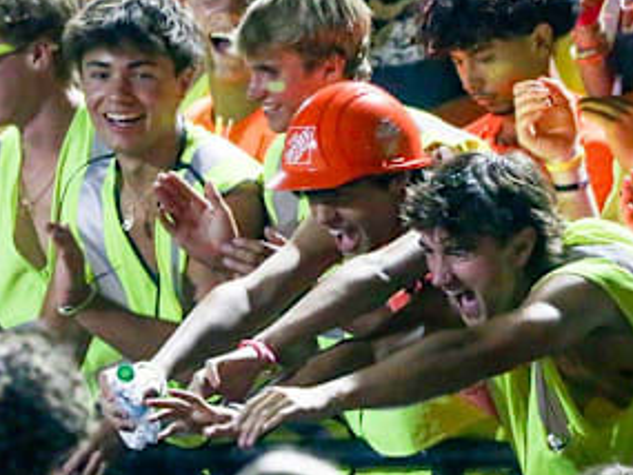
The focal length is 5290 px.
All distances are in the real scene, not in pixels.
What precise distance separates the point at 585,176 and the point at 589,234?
1.58 m

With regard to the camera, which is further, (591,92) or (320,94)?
(591,92)

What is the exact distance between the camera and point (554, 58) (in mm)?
14290

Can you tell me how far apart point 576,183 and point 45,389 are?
13.8ft

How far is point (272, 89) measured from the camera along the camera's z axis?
12.7 meters

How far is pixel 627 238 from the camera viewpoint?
34.9 ft

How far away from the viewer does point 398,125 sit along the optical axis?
1168 centimetres

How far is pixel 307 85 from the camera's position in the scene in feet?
41.6

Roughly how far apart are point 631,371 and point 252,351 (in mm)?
993

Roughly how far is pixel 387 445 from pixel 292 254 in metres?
0.49

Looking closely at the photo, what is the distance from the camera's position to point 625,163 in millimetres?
12549

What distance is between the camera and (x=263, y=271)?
11.9 m

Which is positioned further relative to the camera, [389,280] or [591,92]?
[591,92]

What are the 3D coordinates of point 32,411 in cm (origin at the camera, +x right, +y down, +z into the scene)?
(-43, 27, 804)

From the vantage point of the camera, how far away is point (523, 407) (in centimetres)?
1087

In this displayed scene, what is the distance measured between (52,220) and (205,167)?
672 mm

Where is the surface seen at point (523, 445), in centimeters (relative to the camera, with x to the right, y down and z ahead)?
(42, 43, 1086)

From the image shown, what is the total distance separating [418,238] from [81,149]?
234 cm

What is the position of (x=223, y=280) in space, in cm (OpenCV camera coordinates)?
(-22, 10, 1257)

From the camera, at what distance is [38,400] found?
804 cm

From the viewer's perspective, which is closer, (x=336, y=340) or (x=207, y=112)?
(x=336, y=340)
